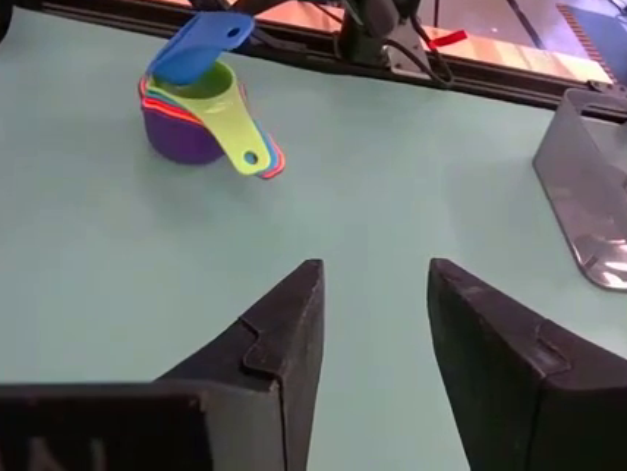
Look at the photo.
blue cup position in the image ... (x=201, y=43)
